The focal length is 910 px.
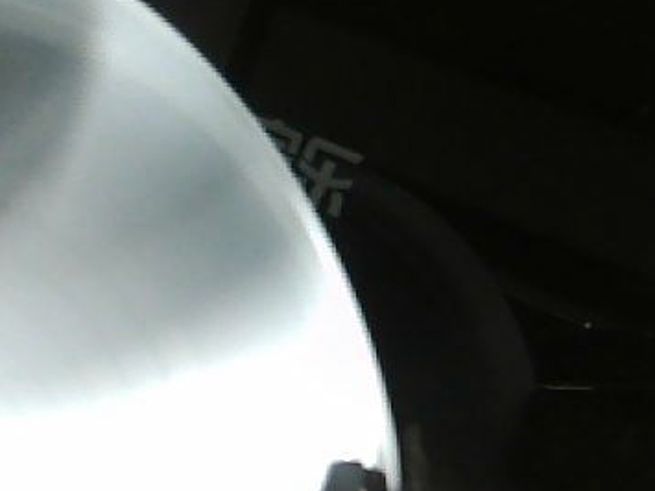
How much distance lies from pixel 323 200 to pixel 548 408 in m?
0.067

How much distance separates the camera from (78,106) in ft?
0.428

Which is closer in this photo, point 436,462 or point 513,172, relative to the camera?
point 436,462

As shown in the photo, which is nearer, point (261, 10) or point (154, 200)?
point (154, 200)

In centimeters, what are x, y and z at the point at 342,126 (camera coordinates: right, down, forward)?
(0.3, -2.7, 20.7)

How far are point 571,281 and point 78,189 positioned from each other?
0.102 m

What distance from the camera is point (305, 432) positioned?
12.6 cm

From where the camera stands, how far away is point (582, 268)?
0.185 metres

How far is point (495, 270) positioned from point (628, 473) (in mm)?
49

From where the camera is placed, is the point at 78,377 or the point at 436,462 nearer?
the point at 436,462

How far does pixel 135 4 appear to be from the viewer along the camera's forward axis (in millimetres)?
123

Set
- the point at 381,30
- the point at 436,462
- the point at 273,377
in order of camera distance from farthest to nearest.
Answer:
the point at 381,30
the point at 273,377
the point at 436,462

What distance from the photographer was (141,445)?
134mm

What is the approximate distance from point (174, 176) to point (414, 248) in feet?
0.255

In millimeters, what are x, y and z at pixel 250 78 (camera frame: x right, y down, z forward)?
(-18, -39, 215)

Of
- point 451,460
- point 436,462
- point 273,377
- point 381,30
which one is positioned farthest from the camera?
point 381,30

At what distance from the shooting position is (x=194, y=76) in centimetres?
12.5

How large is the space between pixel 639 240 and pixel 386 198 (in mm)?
54

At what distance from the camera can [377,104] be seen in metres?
0.205

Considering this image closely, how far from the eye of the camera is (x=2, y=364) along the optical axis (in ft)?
0.454

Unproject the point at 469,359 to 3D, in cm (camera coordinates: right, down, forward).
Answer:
(3.0, 2.4, 18.8)

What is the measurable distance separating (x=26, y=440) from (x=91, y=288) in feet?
0.081

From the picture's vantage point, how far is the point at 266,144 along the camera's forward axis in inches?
4.84
